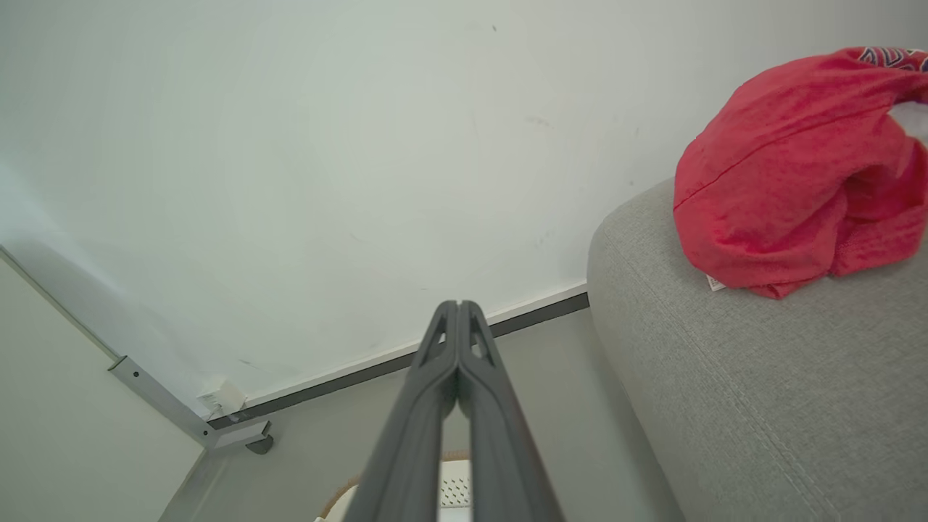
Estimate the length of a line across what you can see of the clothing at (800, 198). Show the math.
True span ≈ 14.9 cm
Edge pixels: (800, 59), (800, 286)
Span in the image = 286 - 59 = 227 px
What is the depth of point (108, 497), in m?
0.665
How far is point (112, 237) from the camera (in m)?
0.759
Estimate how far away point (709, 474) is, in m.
0.238
